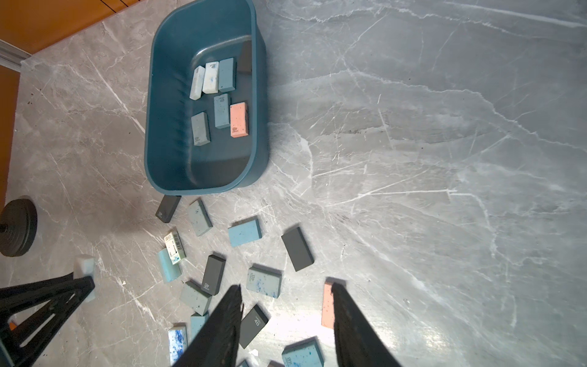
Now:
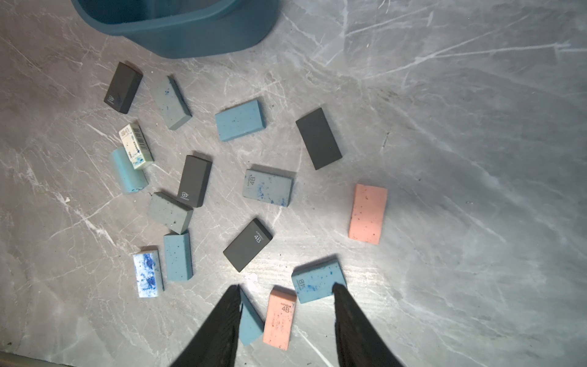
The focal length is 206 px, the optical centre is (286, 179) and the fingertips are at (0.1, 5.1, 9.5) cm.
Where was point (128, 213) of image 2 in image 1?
[166, 295]
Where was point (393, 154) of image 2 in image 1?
[349, 260]
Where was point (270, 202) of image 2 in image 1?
[265, 294]
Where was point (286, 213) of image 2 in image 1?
[277, 302]
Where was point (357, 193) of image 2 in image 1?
[325, 290]
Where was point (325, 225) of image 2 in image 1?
[305, 312]
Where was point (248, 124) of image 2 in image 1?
[249, 236]
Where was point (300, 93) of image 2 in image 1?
[285, 214]
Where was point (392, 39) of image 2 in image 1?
[342, 181]
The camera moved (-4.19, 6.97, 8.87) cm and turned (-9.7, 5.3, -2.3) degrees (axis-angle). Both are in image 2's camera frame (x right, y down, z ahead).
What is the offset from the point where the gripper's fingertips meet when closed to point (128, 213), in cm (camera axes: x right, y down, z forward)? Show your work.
Same point in image 1: (166, 295)
Lens distortion: small, but non-square pixels can throw off triangulation
Estimated depth ≈ 23.3 cm
Right of the camera ≈ -17.9 cm
Down from the camera ≈ 3.6 cm
Offset = (right, down, depth) − fingertips = (-17.9, 3.6, 23.3) − (0.1, 5.1, 9.5) = (-18.0, -1.5, 13.8) cm
Between the fingers? no
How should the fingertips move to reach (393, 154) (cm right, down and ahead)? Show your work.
Same point in image 1: (349, 260)
Lens distortion: small
Without the rotation = (349, 260) rotated by (9.7, -5.3, 2.3) degrees = (324, 222)
Shift in x = 324 − 393 = -69 px
Pixels from centre = 324 − 286 = 38 px
Depth = (focal length × move right − pixels from centre × move ahead) / shift = (206 × (-4.19) − 38 × 8.87) / (-69) = (-863.14 − 337.06) / (-69) = -1200.2 / (-69) = 17.4 cm
Right of the camera ≈ 9.0 cm
Down from the camera ≈ -1.9 cm
Offset = (right, down, depth) − fingertips = (9.0, -1.9, 17.4) − (0.1, 5.1, 9.5) = (8.9, -7.0, 7.9) cm
Between the fingers? no
